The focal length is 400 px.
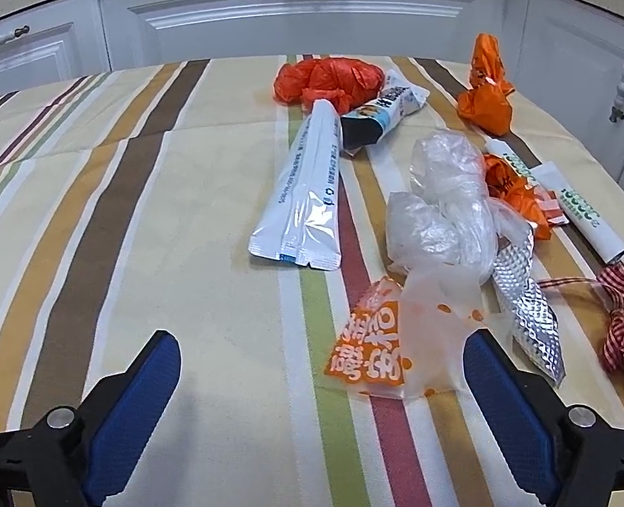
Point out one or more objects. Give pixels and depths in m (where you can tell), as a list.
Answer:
- clear plastic bag (442, 220)
- orange-printed clear bag (381, 343)
- striped tablecloth (0, 266): 0.187 m

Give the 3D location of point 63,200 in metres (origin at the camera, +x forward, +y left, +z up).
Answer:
(0.230, 0.169, 0.033)

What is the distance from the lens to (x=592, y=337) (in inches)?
5.93

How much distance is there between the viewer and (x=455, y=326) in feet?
0.413

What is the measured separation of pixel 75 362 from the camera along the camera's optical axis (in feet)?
0.481

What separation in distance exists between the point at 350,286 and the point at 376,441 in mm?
74

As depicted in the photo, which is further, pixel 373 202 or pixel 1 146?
pixel 1 146

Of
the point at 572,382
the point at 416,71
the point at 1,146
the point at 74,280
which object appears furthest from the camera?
the point at 416,71

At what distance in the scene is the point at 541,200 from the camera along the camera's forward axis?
0.185 metres

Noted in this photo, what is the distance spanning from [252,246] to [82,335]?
0.092 metres

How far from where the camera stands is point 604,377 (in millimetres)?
135

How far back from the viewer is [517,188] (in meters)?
0.183

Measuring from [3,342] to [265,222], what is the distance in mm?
149

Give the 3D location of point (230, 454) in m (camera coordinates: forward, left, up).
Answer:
(0.124, 0.028, -0.070)

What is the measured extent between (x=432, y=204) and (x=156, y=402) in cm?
14.0

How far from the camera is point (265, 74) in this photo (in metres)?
0.389

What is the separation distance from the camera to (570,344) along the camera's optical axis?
0.150 metres

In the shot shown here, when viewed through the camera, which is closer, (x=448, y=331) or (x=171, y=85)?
(x=448, y=331)
